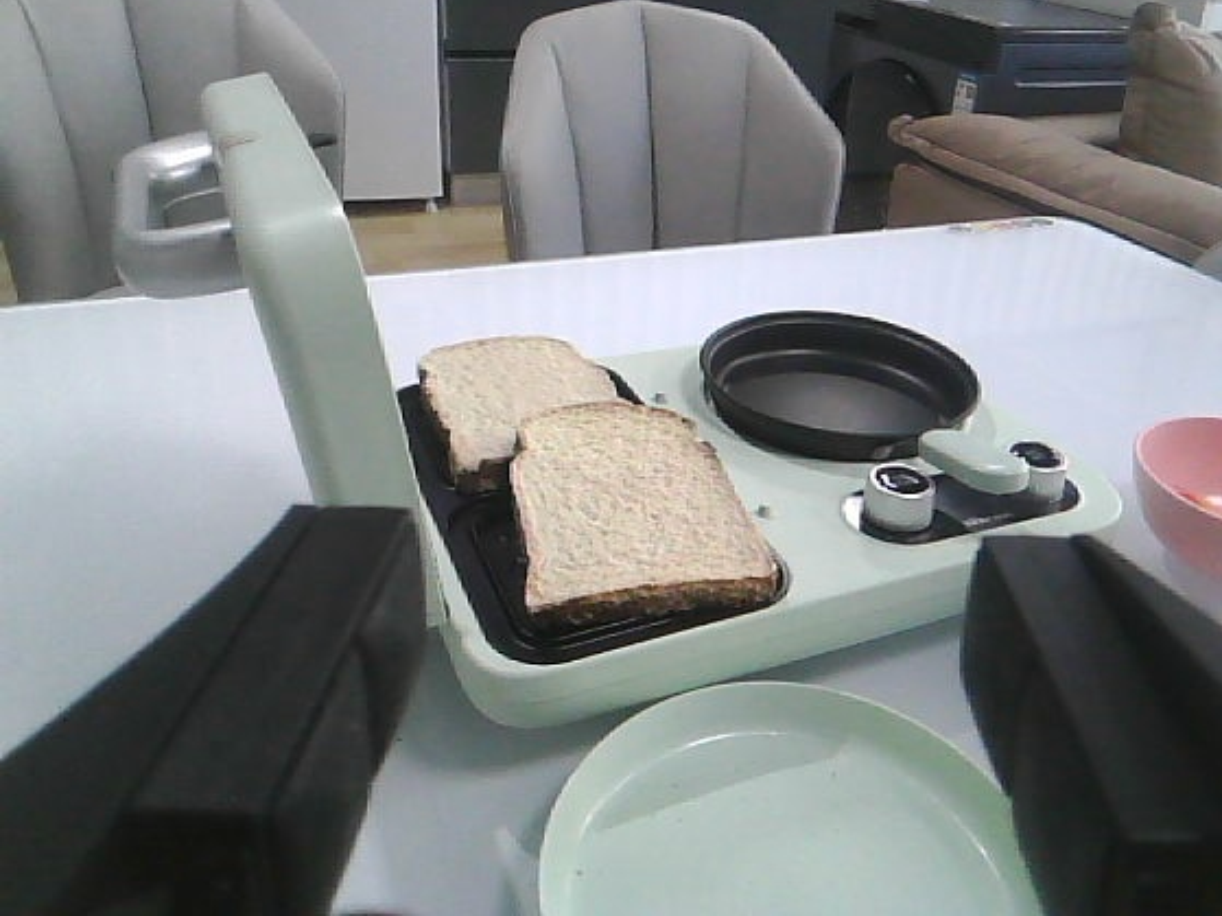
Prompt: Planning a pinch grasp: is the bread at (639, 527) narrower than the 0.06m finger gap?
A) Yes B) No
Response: B

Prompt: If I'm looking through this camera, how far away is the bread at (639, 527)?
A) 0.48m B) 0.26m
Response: A

